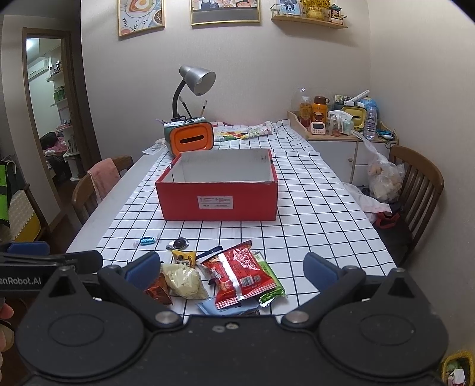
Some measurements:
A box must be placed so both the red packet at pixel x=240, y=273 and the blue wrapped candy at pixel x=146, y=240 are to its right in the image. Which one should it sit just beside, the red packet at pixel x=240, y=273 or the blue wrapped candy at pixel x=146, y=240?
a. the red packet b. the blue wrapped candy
b
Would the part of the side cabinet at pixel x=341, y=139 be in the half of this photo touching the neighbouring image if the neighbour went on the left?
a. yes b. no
b
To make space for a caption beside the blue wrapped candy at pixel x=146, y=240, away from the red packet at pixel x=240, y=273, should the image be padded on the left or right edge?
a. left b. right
a
